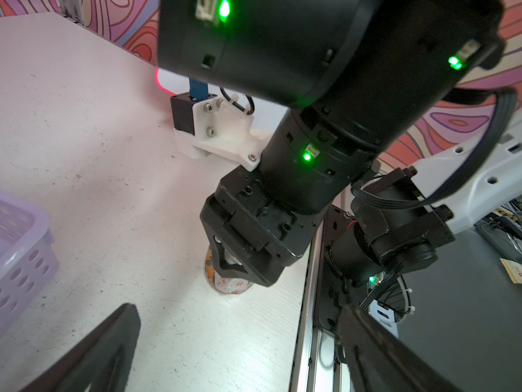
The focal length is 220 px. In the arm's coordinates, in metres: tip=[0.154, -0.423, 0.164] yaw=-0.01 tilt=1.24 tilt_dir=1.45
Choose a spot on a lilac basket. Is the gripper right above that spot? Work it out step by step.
Lilac basket: pixel (6, 264)
Going straight down, the gripper lands at: (190, 366)
Offset right in the image ≈ -0.130 m
Offset up in the image ≈ 0.035 m
Image right, in the arm's axes = (cos(yaw), sin(yaw)) = (cos(-0.01), sin(-0.01)) = (1.000, -0.010)
Image up, in the arm's axes = (-sin(yaw), cos(yaw)) = (0.010, 1.000)
Move = offset right × image right + offset up × image up = -0.130 × (1.000, -0.010) + 0.035 × (0.010, 1.000) = (-0.130, 0.036) m
New position = tip + move = (0.154, -0.423) + (-0.130, 0.036) = (0.024, -0.387) m
Length of the move = √((-0.130)² + 0.036²) = 0.135 m
Lined up (within 0.02 m)? 0.135 ≥ 0.02, so no
